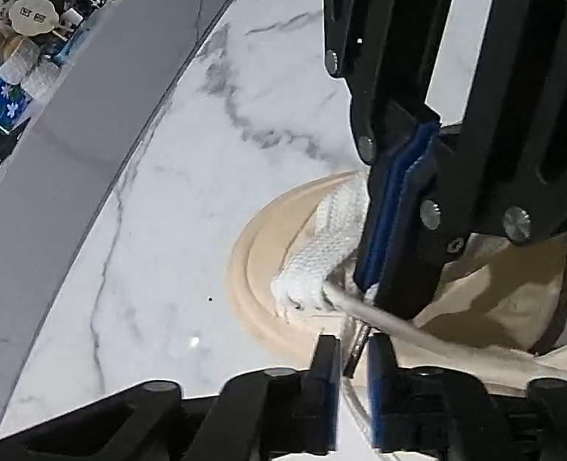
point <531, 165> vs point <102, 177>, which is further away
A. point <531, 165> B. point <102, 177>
B
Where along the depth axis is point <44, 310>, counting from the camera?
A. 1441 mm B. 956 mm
A
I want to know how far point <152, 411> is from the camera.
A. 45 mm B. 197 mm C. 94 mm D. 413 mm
C
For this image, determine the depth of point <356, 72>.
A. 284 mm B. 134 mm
B
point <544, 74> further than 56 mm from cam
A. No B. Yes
B
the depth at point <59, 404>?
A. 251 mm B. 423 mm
B
